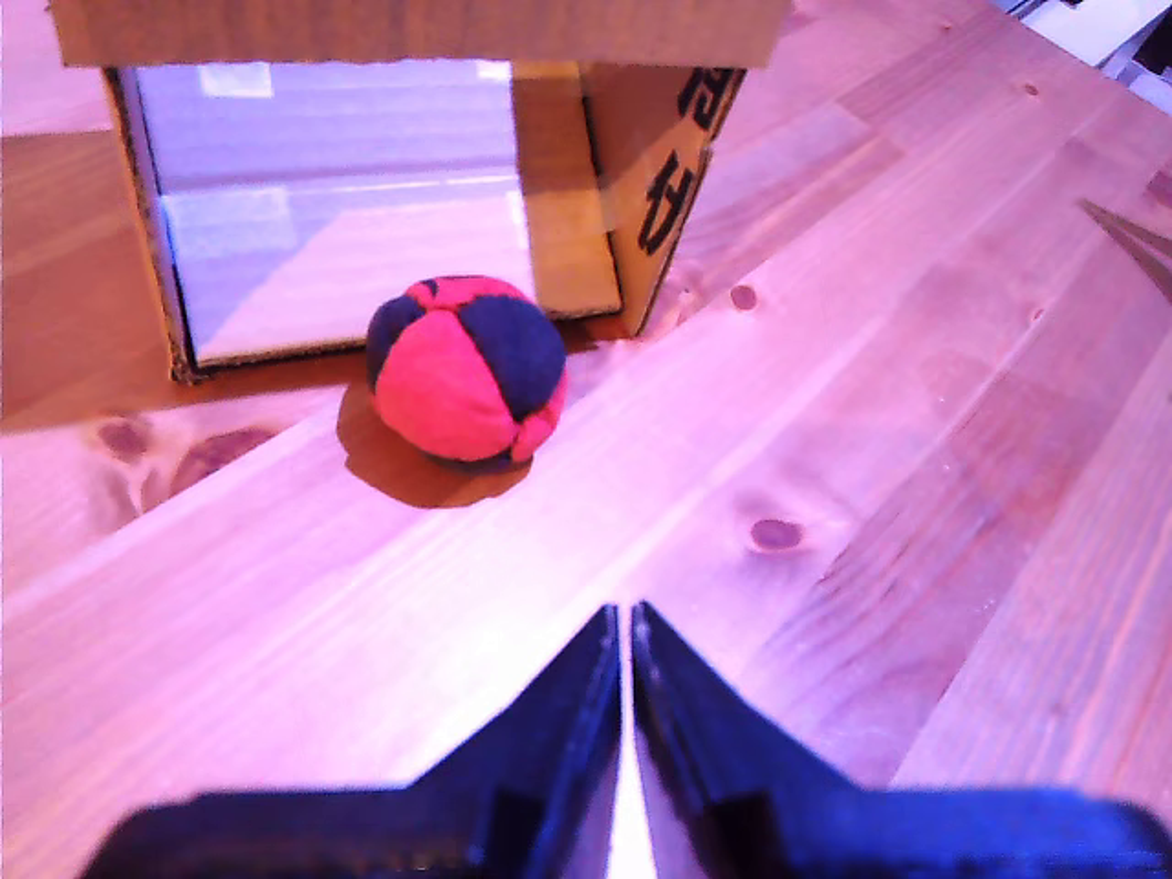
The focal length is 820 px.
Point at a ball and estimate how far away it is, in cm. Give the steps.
Position in the image: (466, 358)
Edges: (368, 374), (564, 374)
Apparent size = 564 − 368 = 196 px
Physical size ≈ 5.3 cm
Distance = focal length × physical size ÷ apparent size = 820 × 5.3 ÷ 196 = 22.2 cm
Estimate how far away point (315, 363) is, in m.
0.256
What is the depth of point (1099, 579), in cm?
27.9
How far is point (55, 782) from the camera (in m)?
0.180
